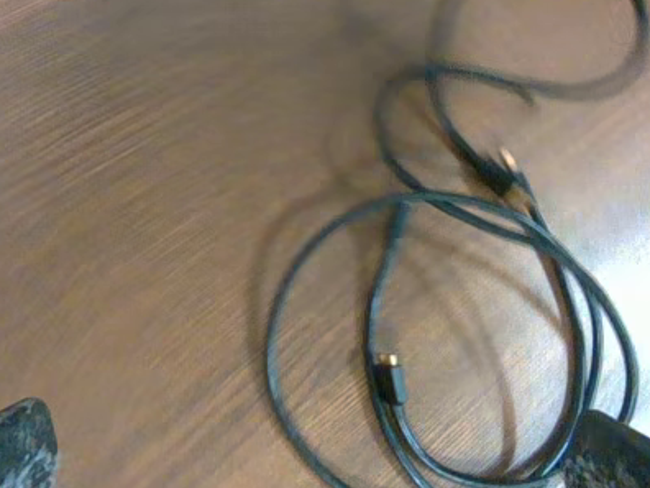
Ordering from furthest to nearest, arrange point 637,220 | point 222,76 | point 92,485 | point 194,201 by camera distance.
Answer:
point 637,220 → point 222,76 → point 194,201 → point 92,485

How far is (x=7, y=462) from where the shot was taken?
0.08 m

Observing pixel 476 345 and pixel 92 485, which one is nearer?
pixel 92 485

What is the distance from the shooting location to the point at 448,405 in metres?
0.30

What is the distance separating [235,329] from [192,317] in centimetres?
2.4

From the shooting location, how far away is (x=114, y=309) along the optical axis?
0.28m

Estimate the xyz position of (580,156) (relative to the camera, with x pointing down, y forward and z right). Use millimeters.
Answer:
(-58, 358, 171)

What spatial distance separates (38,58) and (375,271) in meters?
0.23

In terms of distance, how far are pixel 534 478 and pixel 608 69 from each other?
0.926ft

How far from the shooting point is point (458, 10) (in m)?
0.37

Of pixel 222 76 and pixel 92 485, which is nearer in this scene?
pixel 92 485

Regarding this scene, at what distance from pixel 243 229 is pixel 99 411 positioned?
122mm

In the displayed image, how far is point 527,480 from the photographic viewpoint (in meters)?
0.30

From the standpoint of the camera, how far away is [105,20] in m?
0.32

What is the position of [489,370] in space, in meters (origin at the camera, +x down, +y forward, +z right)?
(0.074, 0.312, 0.096)

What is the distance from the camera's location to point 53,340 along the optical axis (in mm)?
274

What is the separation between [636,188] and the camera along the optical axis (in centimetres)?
36.0

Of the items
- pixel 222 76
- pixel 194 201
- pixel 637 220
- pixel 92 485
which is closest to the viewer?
pixel 92 485

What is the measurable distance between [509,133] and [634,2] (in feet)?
0.54

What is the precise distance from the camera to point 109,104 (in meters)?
0.31

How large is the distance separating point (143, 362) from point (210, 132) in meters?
0.14

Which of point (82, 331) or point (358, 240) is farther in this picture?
point (358, 240)

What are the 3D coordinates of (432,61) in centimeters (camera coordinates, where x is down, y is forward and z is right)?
(-12.1, 35.6, 7.1)
